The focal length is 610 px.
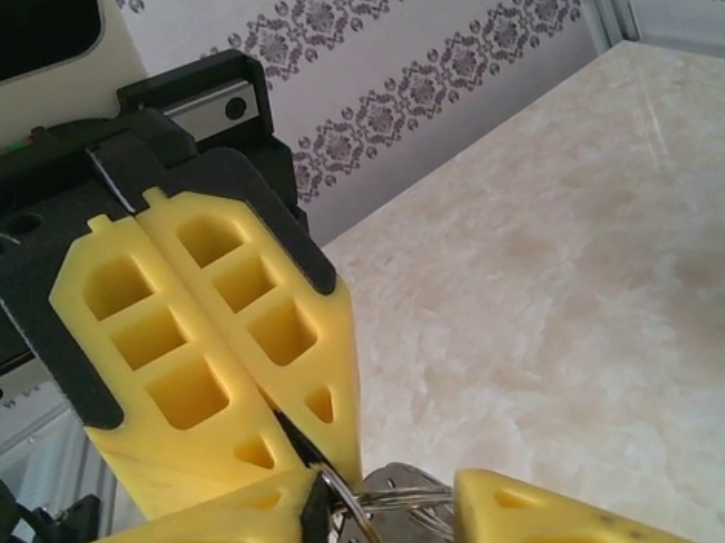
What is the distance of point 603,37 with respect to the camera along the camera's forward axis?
0.732 m

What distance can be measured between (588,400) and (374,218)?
37.4 cm

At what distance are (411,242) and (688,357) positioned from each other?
1.011 feet

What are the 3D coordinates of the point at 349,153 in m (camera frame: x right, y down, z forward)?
(-0.015, -0.140, 0.724)

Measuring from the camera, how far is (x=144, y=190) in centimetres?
12.3

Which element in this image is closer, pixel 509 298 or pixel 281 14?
pixel 509 298

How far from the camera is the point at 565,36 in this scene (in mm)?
730

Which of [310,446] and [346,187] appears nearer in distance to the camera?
[310,446]

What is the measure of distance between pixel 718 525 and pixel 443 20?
0.579 metres

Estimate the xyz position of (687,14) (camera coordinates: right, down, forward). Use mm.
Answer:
(344, -272, 623)

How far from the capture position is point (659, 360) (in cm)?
36.6

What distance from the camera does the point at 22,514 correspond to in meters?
0.475

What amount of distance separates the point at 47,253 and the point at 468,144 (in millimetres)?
693

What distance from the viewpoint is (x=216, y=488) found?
0.097m

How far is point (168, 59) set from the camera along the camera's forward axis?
24.80 inches

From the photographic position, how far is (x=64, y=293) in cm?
10.8

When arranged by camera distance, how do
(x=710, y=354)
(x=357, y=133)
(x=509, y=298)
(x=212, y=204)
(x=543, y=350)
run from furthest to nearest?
(x=357, y=133) → (x=509, y=298) → (x=543, y=350) → (x=710, y=354) → (x=212, y=204)

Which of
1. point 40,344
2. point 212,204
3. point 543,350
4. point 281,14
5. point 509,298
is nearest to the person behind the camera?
point 40,344

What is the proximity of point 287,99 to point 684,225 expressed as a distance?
17.02 inches

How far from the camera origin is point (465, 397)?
1.404ft

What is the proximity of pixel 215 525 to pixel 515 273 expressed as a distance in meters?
0.448

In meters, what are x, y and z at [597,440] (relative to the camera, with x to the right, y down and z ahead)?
(0.138, 0.099, 0.350)
